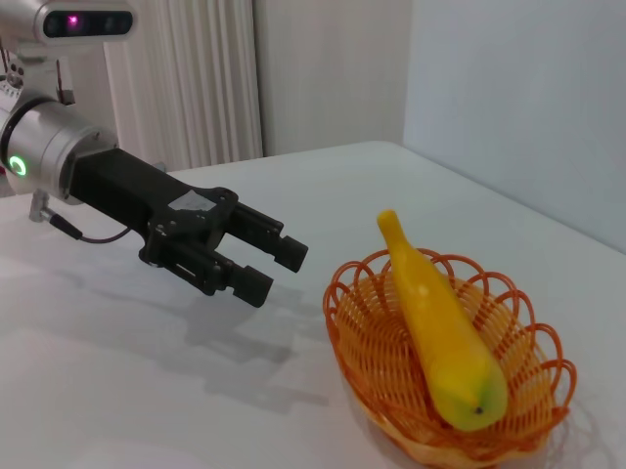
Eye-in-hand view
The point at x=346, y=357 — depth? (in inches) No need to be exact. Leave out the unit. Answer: 13
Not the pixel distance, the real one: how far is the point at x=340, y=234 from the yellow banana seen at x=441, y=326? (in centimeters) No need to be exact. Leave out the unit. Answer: 25
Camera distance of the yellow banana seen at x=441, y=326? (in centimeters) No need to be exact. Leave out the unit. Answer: 30
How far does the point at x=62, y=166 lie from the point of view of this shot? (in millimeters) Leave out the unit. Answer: 339
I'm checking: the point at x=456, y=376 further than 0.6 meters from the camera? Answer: no
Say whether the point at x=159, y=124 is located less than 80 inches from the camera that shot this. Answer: yes
